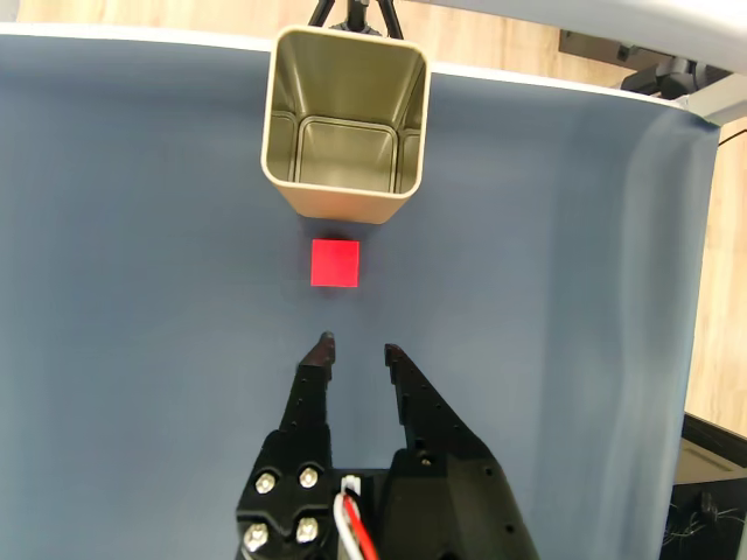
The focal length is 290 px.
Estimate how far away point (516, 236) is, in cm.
22.9
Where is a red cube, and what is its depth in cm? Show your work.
Position in the image: (335, 263)
Endpoints: (311, 263), (358, 263)
Span in the image = 358 - 311 = 47 px
True span ≈ 3.3 cm
Distance = focal length * true span / span in the image = 290 * 3.3 / 47 = 20.4 cm
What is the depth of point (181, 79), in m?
0.20
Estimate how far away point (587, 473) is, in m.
0.24
